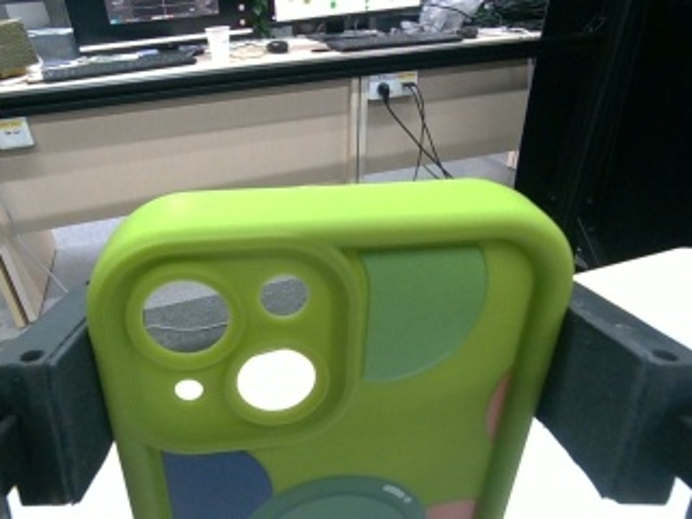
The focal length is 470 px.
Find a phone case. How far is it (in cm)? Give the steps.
Position in the image: (347, 411)
Opposite edges: (96, 349), (550, 349)
Size in the image = 550 - 96 = 454 px
Physical size ≈ 7.4 cm
Distance = focal length * physical size / size in the image = 470 * 7.4 / 454 = 7.7 cm
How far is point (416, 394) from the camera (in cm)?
8.0
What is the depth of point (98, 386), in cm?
7.7
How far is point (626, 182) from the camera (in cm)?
122.1
